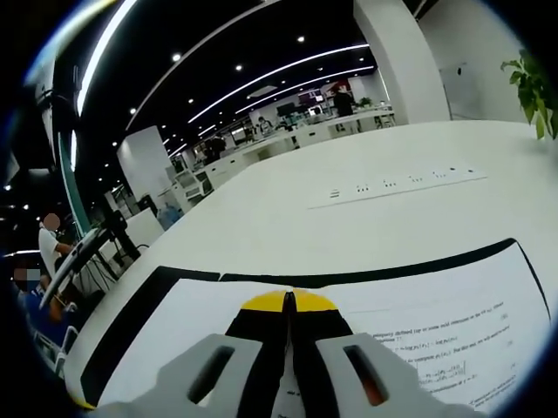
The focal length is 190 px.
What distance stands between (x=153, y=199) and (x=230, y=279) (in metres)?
4.54

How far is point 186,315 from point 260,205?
0.24 m

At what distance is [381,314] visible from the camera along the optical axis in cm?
8.5

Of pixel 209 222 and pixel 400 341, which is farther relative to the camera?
pixel 209 222

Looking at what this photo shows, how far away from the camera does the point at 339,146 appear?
0.56 metres

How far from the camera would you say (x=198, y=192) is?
276.7 cm

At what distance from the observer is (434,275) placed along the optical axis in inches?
3.48

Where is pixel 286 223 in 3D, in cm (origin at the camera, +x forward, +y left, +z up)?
(24.2, 0.0, -1.2)

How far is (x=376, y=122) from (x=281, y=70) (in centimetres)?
274.8

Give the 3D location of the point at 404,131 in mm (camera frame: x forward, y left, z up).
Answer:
(498, -409, 285)

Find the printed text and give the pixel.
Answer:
(453, 340)

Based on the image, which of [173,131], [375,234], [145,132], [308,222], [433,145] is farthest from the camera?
[173,131]

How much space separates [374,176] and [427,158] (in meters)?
0.13

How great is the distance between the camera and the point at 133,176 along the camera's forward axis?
309.4 cm

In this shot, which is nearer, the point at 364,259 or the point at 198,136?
the point at 364,259

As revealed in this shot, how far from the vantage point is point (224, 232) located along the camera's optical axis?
0.29 metres

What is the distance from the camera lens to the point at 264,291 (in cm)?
14.2

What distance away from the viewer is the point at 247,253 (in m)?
0.21
